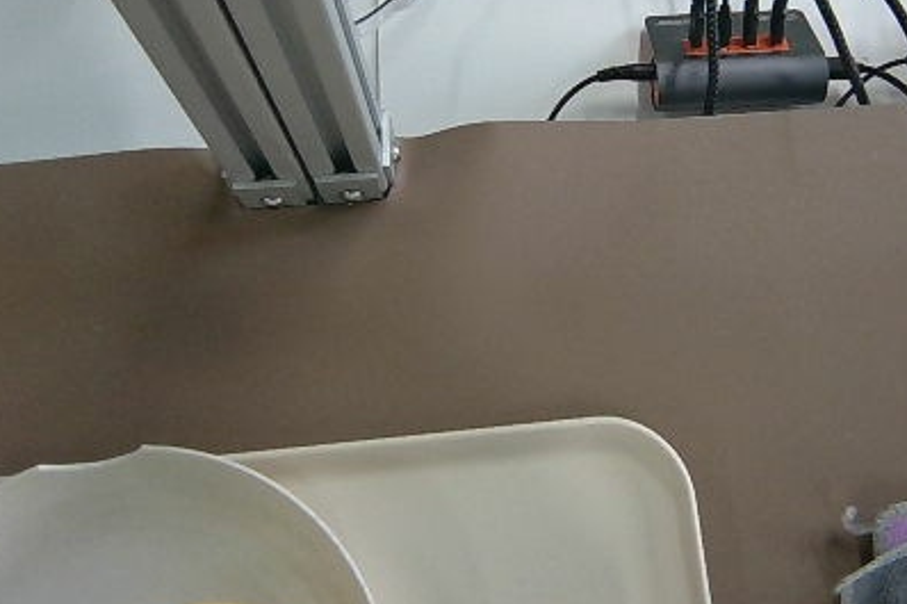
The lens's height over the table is 424 mm.
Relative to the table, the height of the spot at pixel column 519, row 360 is 0 mm.
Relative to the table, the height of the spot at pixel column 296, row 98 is 91 mm.
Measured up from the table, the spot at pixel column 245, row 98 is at 94 mm.
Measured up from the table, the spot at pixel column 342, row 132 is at 61 mm.
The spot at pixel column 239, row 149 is 53 mm above the table.
